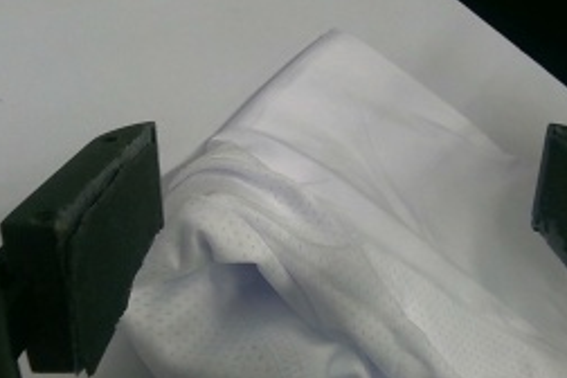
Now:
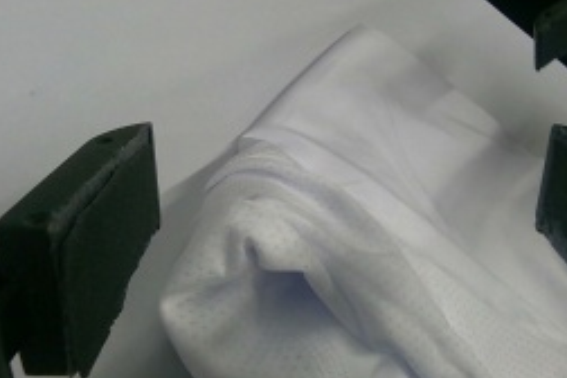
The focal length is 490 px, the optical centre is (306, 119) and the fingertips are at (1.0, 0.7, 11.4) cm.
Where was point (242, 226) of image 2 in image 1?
[195, 220]
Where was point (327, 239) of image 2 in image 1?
[281, 232]
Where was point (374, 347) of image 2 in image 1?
[330, 337]
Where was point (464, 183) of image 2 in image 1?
[435, 180]
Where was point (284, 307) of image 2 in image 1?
[242, 300]
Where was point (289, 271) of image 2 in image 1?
[242, 263]
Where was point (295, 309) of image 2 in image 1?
[253, 302]
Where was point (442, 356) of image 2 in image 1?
[397, 344]
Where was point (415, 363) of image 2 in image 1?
[369, 351]
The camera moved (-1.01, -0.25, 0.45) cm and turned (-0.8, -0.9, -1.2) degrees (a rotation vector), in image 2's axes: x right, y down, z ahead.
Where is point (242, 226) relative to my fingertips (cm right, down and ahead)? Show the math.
Match in image 1: (195, 220)
Lens distortion: small
With the camera's turn undone = (195, 220) rotated by (0.8, 0.9, 1.2) degrees = (201, 210)
Parallax in x = 201 − 242 = -41 px
Pixels from centre = 201 − 306 = -105 px
Depth = (focal length × move right − pixels from centre × move ahead) / parallax = (490 × (-1.01) − (-105) × 0.45) / (-41) = (-494.9 − (-47.25)) / (-41) = -447.65 / (-41) = 10.9 cm
Right of the camera = (x − centre x) × depth / focal length = (242 − 306) × 10.9 / 490 = -1.4 cm
Down from the camera = (y − centre y) × depth / focal length = (226 − 119) × 10.9 / 490 = 2.4 cm
Offset = (right, down, depth) − fingertips = (-1.4, 2.4, 10.9) − (1.0, 0.7, 11.4) = (-2.4, 1.7, -0.5) cm
Is that point where the fingertips would close? maybe
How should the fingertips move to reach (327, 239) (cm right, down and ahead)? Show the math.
Match in image 1: (281, 232)
Lens distortion: small
With the camera's turn undone = (281, 232) rotated by (0.8, 0.9, 1.2) degrees = (286, 224)
Parallax in x = 286 − 327 = -41 px
Pixels from centre = 286 − 306 = -20 px
Depth = (focal length × move right − pixels from centre × move ahead) / parallax = (490 × (-1.01) − (-20) × 0.45) / (-41) = (-494.9 − (-9)) / (-41) = -485.9 / (-41) = 11.9 cm
Right of the camera = (x − centre x) × depth / focal length = (327 − 306) × 11.9 / 490 = 0.5 cm
Down from the camera = (y − centre y) × depth / focal length = (239 − 119) × 11.9 / 490 = 2.9 cm
Offset = (right, down, depth) − fingertips = (0.5, 2.9, 11.9) − (1.0, 0.7, 11.4) = (-0.5, 2.2, 0.5) cm
Is that point where the fingertips would close? no
